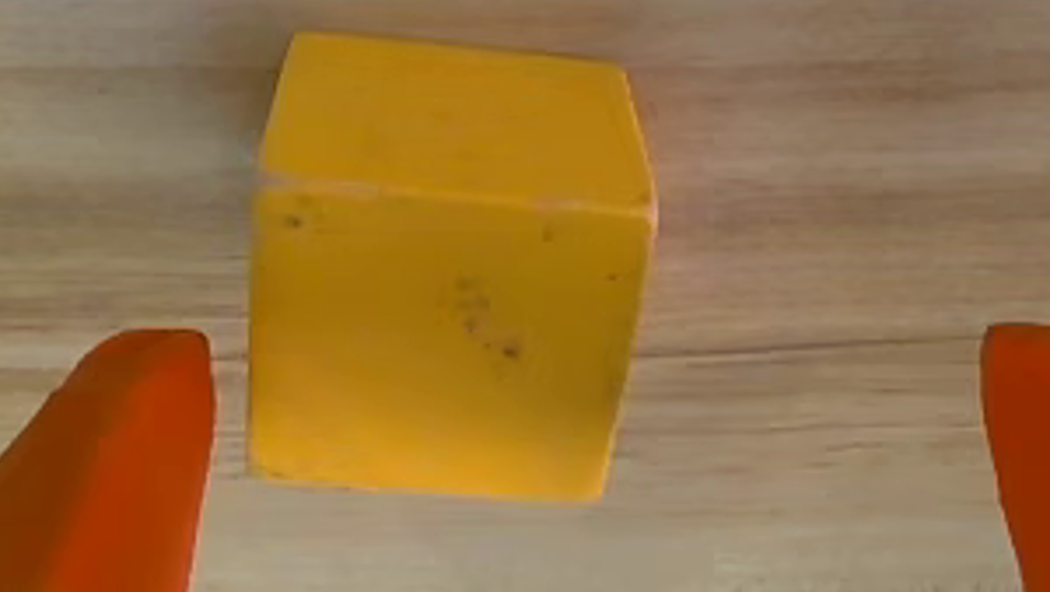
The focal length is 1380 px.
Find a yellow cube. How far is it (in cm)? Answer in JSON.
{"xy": [456, 197], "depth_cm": 13.4}
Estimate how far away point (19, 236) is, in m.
0.180
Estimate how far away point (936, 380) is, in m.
0.200
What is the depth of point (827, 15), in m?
0.168
